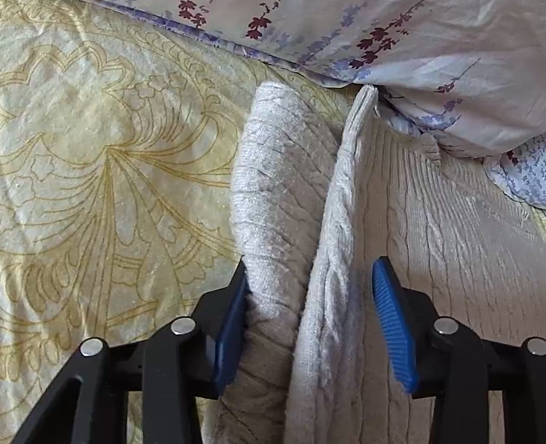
Find the sweater. Give the pixel, then the depth in cm. If it isn't there, say 'n/a'.
(455, 223), 19.0 cm
